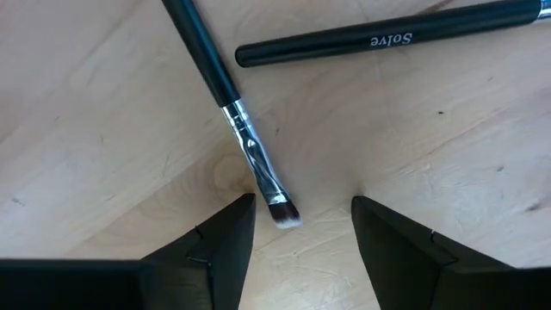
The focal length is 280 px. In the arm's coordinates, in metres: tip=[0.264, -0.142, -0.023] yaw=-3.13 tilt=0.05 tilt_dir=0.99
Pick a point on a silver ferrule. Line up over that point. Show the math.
Silver ferrule: at (272, 190)
Where the gripper would land: (303, 206)
Offset right in the picture ≈ -0.011 m
Offset up in the picture ≈ 0.015 m
Picture right, in the arm's axes = (cos(yaw), sin(yaw)) = (cos(-3.13), sin(-3.13)) = (-1.000, -0.012)
Picture up, in the arm's axes = (-sin(yaw), cos(yaw)) = (0.012, -1.000)
Move = offset right × picture right + offset up × picture up = -0.011 × (-1.000, -0.012) + 0.015 × (0.012, -1.000) = (0.011, -0.015) m
New position = tip + move = (0.264, -0.142) + (0.011, -0.015) = (0.275, -0.157) m
Distance to move = √(0.011² + (-0.015)²) = 0.019 m
Lined up before moving (within 0.02 m)? 0.019 < 0.02, so yes
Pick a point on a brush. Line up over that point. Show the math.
Brush: at (203, 52)
Where the gripper would land: (303, 206)
Offset right in the picture ≈ -0.029 m
Offset up in the picture ≈ 0.057 m
Picture right, in the arm's axes = (cos(yaw), sin(yaw)) = (cos(-3.13), sin(-3.13)) = (-1.000, -0.012)
Picture up, in the arm's axes = (-sin(yaw), cos(yaw)) = (0.012, -1.000)
Move = offset right × picture right + offset up × picture up = -0.029 × (-1.000, -0.012) + 0.057 × (0.012, -1.000) = (0.030, -0.057) m
New position = tip + move = (0.264, -0.142) + (0.030, -0.057) = (0.294, -0.199) m
Distance to move = √(0.030² + (-0.057)²) = 0.064 m
Lined up before moving (within 0.02 m)? 0.064 ≥ 0.02, so no
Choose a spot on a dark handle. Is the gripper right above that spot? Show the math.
Dark handle: at (408, 30)
Where the gripper would land: (303, 206)
Offset right in the picture ≈ 0.025 m
Offset up in the picture ≈ 0.063 m
Picture right, in the arm's axes = (cos(yaw), sin(yaw)) = (cos(-3.13), sin(-3.13)) = (-1.000, -0.012)
Picture up, in the arm's axes = (-sin(yaw), cos(yaw)) = (0.012, -1.000)
Move = offset right × picture right + offset up × picture up = 0.025 × (-1.000, -0.012) + 0.063 × (0.012, -1.000) = (-0.024, -0.063) m
New position = tip + move = (0.264, -0.142) + (-0.024, -0.063) = (0.240, -0.205) m
Distance to move = √((-0.024)² + (-0.063)²) = 0.067 m
Lined up (within 0.02 m)? 0.067 ≥ 0.02, so no
